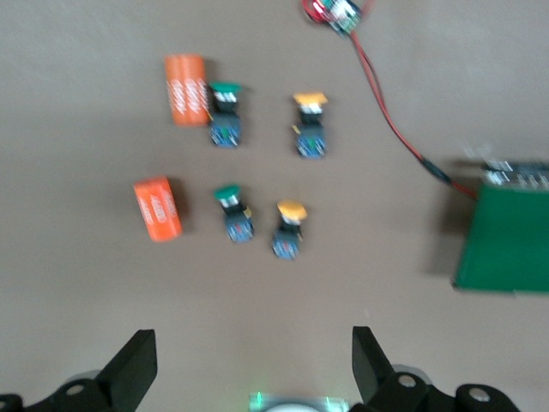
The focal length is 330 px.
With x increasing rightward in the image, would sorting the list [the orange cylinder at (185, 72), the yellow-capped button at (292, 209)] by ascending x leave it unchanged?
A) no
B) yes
B
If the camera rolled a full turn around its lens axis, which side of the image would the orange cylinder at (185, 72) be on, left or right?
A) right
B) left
B
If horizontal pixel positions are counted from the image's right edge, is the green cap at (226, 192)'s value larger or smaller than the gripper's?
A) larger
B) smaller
A
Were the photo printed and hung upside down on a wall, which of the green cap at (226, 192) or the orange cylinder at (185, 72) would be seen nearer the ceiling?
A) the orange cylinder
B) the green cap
B
